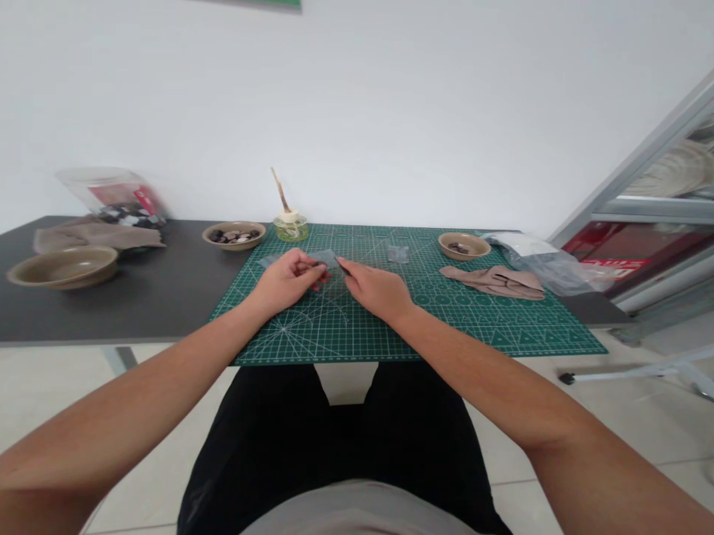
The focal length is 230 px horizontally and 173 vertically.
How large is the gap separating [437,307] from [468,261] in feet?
0.661

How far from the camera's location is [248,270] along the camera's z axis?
44.8 cm

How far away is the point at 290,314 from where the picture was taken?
36.5cm

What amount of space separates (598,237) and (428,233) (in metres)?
1.542

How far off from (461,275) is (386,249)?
0.180m

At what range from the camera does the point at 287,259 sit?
1.111 ft

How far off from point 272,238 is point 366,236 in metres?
0.219

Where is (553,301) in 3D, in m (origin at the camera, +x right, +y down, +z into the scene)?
(0.366, 0.083, 0.405)

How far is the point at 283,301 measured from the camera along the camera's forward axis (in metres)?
0.327

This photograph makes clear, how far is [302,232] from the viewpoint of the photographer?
1.828 feet

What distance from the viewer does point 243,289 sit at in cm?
40.6

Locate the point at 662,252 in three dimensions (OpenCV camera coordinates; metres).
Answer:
(1.501, -0.099, 1.028)

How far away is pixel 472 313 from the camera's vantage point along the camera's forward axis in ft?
1.223

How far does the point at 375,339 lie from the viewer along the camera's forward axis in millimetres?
334

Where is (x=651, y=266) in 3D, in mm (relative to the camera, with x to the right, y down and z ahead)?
(1452, -7, 1033)

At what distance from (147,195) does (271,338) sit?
20.36 inches

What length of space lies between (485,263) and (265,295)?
1.479 ft

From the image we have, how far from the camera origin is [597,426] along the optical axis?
0.206 metres
